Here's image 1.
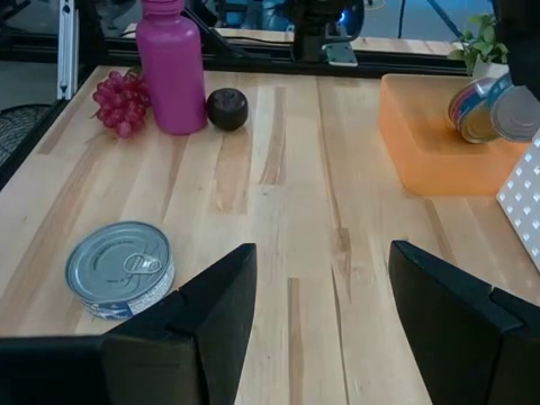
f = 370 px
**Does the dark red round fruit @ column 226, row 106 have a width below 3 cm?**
no

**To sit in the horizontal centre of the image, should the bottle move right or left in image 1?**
right

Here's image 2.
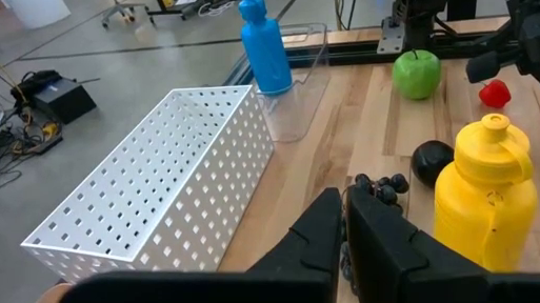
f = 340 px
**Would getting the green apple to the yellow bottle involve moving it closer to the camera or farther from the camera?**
closer

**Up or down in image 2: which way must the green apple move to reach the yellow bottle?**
down

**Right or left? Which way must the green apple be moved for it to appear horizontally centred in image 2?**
left

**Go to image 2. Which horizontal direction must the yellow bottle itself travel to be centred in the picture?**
left

